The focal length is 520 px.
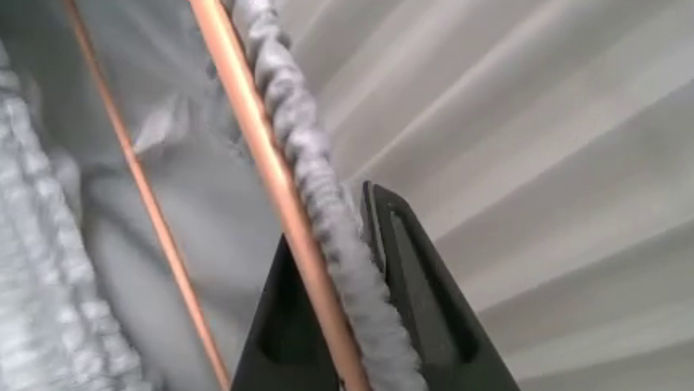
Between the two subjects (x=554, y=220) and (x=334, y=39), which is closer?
(x=554, y=220)

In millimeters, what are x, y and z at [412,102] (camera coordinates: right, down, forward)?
(156, -227, 1296)

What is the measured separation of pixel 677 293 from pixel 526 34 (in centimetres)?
55.9

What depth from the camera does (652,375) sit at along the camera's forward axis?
101.9 centimetres

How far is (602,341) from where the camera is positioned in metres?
1.07

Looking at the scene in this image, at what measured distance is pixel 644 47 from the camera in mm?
952

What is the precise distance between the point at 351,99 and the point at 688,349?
936 mm

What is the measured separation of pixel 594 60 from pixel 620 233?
1.075 ft

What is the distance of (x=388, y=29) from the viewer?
4.310ft

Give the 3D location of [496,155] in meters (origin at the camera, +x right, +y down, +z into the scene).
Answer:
(0.323, -0.087, 1.172)

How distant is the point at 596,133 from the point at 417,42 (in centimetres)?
45.5

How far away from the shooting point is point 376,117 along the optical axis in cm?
138.2

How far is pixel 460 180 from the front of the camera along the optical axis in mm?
1248

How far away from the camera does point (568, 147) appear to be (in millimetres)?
1064

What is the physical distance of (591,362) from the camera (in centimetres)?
109.2

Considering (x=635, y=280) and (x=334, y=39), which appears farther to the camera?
(x=334, y=39)

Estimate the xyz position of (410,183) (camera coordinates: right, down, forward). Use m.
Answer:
(0.158, -0.031, 1.343)

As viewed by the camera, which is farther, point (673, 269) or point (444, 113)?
point (444, 113)

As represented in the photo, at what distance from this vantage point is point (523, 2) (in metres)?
1.07

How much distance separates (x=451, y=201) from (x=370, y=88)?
366mm

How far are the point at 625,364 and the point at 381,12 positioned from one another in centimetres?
94.9
